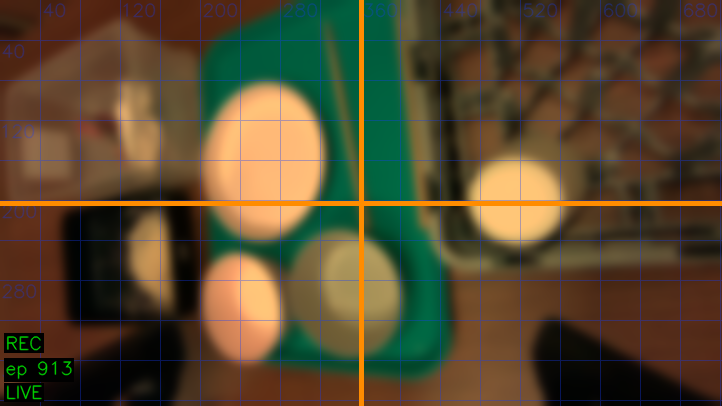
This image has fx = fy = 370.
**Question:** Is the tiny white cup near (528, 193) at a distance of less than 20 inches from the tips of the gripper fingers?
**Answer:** yes

